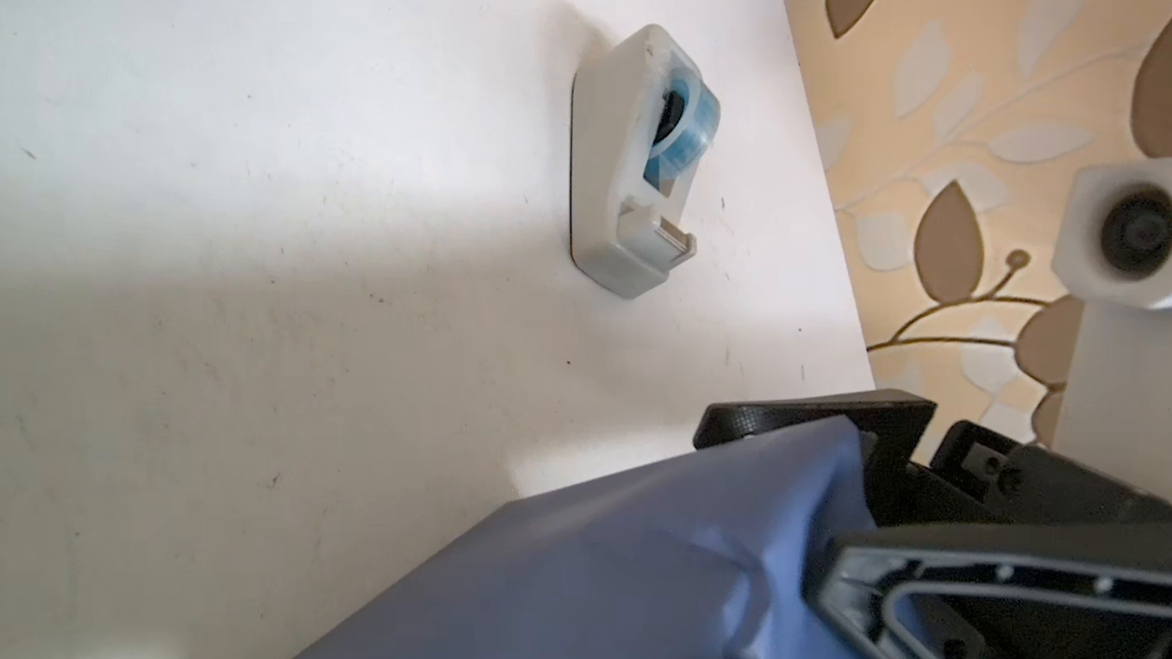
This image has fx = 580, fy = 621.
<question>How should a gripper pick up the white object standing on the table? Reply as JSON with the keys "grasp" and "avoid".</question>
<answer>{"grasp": "hold the solid body by its two long sides", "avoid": "the cutting edge at the front and the loose roll"}</answer>
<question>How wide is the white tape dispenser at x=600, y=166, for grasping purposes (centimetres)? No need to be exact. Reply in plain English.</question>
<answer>Around 6 cm across.</answer>
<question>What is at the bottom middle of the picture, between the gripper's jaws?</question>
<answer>It is a smooth blue sheet of thin, flexible material.</answer>
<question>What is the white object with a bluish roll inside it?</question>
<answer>a tape dispenser</answer>
